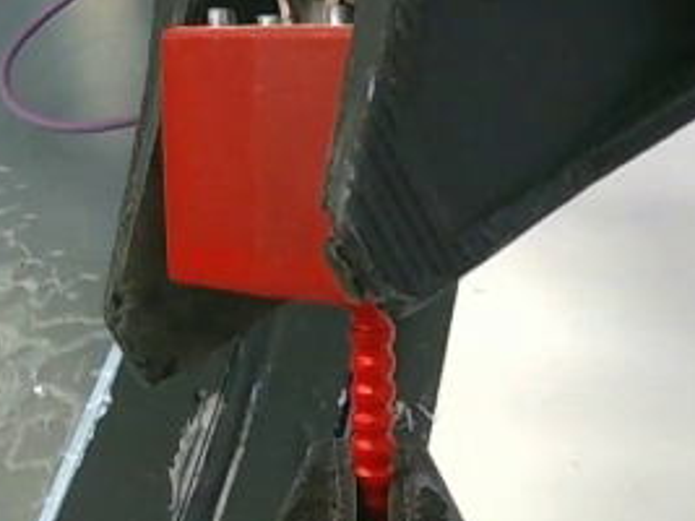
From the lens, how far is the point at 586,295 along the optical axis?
48.8 centimetres

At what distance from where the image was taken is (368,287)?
91mm

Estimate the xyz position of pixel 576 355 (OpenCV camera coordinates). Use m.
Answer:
(0.106, 0.044, 0.465)

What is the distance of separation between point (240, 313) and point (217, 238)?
0.02 meters

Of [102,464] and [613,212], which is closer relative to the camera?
[102,464]

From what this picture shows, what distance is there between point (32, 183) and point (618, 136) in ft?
1.84

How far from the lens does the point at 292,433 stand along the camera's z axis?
0.46 metres

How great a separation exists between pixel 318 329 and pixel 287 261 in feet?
1.29

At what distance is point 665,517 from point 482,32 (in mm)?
349

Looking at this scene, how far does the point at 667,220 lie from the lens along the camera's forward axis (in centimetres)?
51.1

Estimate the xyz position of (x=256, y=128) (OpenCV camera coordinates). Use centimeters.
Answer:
(-1.0, -1.4, 11.4)

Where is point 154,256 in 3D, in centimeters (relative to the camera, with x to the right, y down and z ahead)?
(-2.4, 0.0, 13.2)

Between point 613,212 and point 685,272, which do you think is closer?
point 685,272

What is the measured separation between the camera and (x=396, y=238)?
0.297ft

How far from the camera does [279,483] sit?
1.466 ft

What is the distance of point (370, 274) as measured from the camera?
0.09 m

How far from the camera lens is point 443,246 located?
9.2 cm

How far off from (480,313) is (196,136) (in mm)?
386

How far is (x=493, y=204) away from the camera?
0.10 m

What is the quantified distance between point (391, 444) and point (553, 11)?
0.05 meters
